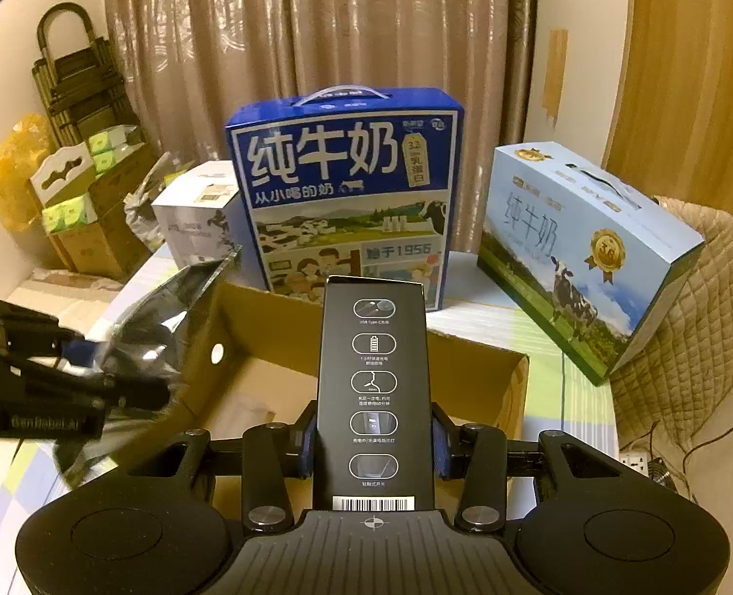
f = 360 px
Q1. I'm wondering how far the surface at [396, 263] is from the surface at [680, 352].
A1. ~22.2 inches.

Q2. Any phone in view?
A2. Nope.

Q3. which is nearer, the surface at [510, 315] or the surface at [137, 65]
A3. The surface at [510, 315].

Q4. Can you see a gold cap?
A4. Nope.

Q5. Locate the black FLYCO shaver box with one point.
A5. [374, 391]

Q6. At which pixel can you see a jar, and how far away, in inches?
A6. Not visible.

